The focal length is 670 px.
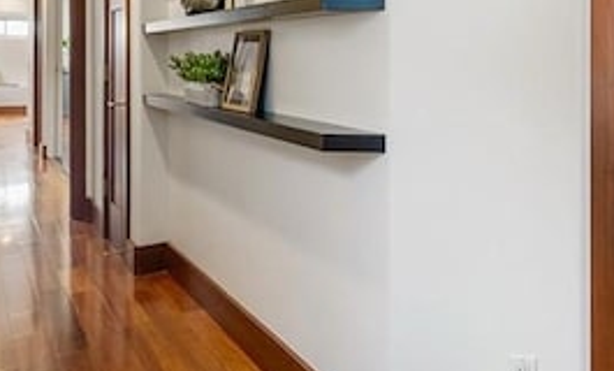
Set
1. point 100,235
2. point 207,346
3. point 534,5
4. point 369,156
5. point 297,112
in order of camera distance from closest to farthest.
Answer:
point 534,5 < point 369,156 < point 297,112 < point 207,346 < point 100,235

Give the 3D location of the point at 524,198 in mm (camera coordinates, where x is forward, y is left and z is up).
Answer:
(1571, -531, -35)

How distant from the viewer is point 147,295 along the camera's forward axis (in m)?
3.55

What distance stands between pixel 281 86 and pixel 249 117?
15 cm

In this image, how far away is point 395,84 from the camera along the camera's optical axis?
1.65 metres

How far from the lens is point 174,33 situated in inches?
139

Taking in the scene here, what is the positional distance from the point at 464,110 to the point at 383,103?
0.71ft

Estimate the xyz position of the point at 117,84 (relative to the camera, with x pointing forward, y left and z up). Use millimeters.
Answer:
(4307, 1079, 624)

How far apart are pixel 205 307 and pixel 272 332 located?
2.54 feet

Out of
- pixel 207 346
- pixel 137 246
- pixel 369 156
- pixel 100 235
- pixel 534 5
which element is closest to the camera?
pixel 534 5

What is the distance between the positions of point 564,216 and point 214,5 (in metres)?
1.78

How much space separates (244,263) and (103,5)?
253cm

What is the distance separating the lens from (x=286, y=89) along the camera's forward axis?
2336 millimetres

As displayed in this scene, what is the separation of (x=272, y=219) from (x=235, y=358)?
1.90ft

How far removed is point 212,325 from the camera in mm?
3076

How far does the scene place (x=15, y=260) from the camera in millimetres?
4269

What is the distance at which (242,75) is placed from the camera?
262 centimetres

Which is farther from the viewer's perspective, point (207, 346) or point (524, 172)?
point (207, 346)

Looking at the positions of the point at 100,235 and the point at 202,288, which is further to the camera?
the point at 100,235

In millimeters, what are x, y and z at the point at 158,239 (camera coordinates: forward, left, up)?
(3901, 734, -264)

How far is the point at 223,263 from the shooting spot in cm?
305

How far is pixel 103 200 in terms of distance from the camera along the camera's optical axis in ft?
15.8
